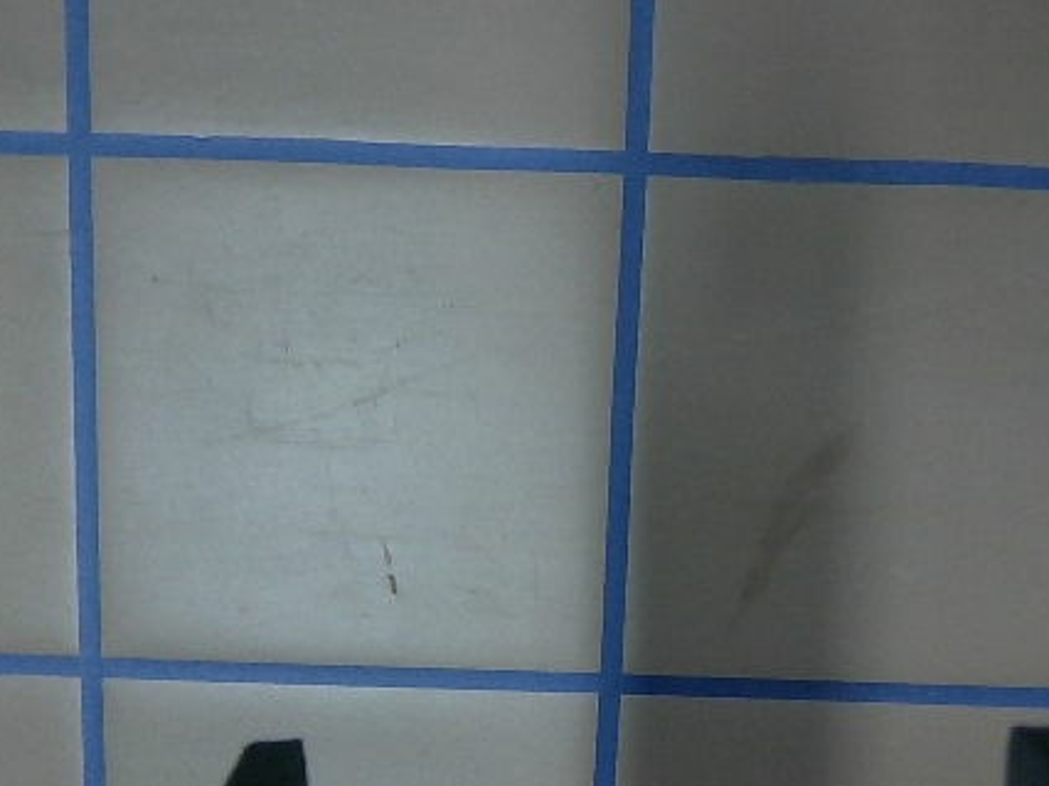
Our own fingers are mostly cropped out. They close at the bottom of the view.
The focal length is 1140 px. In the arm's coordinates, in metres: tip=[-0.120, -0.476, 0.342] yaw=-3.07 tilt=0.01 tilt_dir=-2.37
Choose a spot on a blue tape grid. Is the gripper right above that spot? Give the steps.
Blue tape grid: at (629, 375)
Spot straight below the gripper: (586, 396)
Offset right in the picture: about 0.019 m
Offset up in the picture: about 0.009 m
Picture right, in the arm's axes = (cos(yaw), sin(yaw)) = (cos(-3.07), sin(-3.07)) = (-0.997, -0.072)
Picture up, in the arm's axes = (-sin(yaw), cos(yaw)) = (0.072, -0.997)
Move = offset right * picture right + offset up * picture up = 0.019 * (-0.997, -0.072) + 0.009 * (0.072, -0.997) = (-0.018, -0.010) m
Goal = tip + move = (-0.120, -0.476) + (-0.018, -0.010) = (-0.138, -0.486) m
Distance to move = sqrt((-0.018)^2 + (-0.010)^2) = 0.021 m
Lined up (within 0.02 m)? 0.021 >= 0.02, so no
